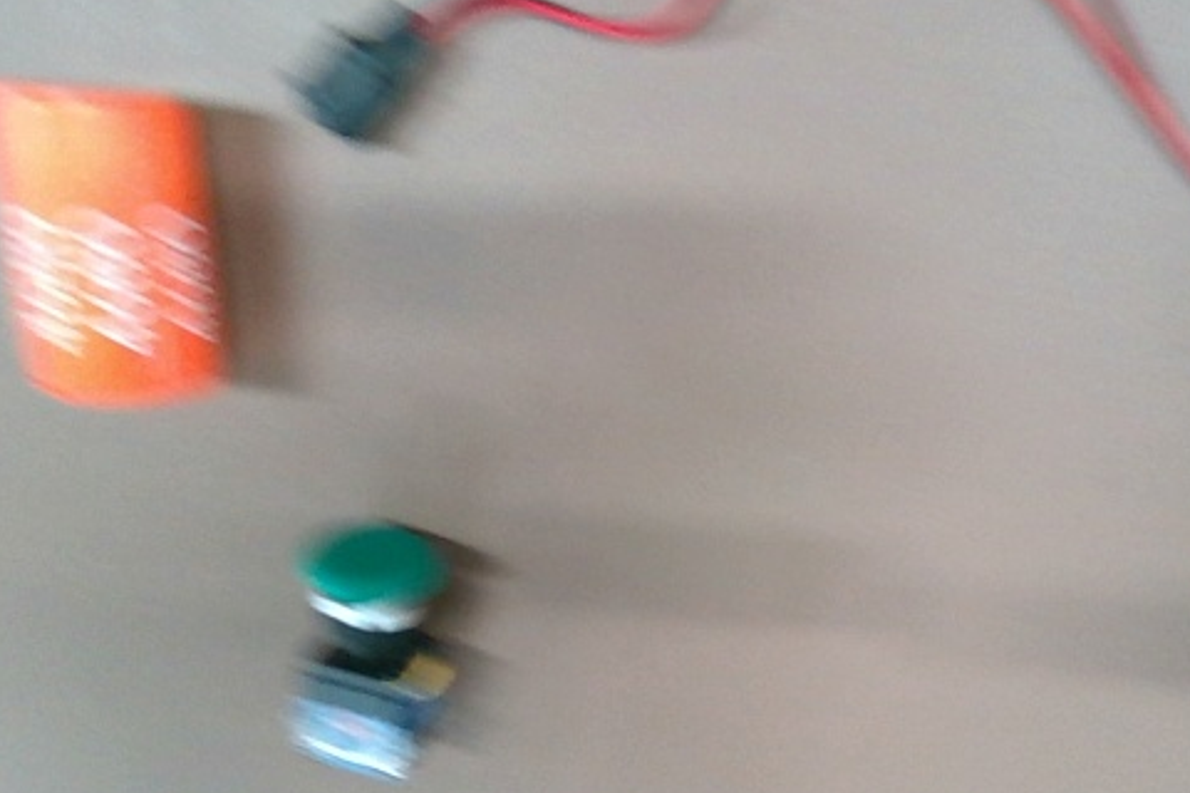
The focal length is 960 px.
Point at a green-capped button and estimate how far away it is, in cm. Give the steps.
Position in the image: (355, 566)
Edge pixels: (298, 563), (445, 563)
Size in the image = 445 - 298 = 147 px
Real size: about 4.2 cm
Distance from the camera = focal length * real size / size in the image = 960 * 4.2 / 147 = 27.4 cm
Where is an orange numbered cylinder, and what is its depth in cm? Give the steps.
Position in the image: (97, 177)
Edge pixels: (83, 89), (120, 404)
Size in the image = sqrt((120 - 83)^2 + (404 - 89)^2) = 317 px
Real size: about 8.2 cm
Distance from the camera = focal length * real size / size in the image = 960 * 8.2 / 317 = 24.8 cm
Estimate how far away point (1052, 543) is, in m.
0.272
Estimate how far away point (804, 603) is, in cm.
29.2
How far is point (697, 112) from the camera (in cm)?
24.8
